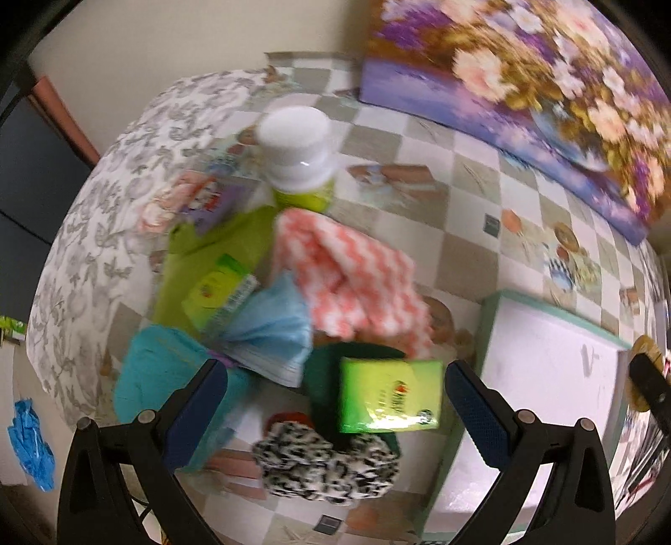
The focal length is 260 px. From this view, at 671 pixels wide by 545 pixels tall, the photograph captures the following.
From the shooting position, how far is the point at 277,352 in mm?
167

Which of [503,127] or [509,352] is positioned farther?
[503,127]

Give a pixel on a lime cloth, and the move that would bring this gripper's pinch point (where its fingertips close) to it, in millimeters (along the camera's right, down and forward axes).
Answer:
[202, 251], offset (-131, -71, 100)

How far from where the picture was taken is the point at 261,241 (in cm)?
23.5

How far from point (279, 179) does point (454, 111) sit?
10.56 inches

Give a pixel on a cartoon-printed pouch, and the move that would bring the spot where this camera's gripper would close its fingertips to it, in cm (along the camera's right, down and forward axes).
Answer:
(204, 202), offset (-11.8, -11.3, 7.5)

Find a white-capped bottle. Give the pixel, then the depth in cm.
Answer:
(300, 155), 15.3 cm

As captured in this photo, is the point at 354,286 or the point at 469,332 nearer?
the point at 354,286

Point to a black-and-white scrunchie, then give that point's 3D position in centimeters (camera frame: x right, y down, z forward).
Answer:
(326,461), at (-0.4, 9.8, 12.1)

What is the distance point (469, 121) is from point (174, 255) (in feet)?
1.31

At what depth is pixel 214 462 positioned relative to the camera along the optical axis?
0.18m

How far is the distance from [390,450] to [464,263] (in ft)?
0.59

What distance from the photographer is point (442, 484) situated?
145 millimetres

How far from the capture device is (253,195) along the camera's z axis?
0.25 m

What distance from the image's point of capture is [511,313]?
8.08 inches

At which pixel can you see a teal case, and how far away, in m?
[159, 368], 0.120 m

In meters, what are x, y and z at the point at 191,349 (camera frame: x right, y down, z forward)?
(-0.083, 0.036, 0.130)

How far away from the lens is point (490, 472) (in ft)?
0.54

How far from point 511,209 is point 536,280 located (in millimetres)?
88

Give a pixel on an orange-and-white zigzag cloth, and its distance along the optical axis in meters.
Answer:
[348,277], 0.169 meters

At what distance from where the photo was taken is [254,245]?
0.23m

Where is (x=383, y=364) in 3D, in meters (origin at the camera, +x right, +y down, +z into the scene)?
(0.030, 0.046, 0.148)

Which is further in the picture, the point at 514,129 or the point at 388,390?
the point at 514,129
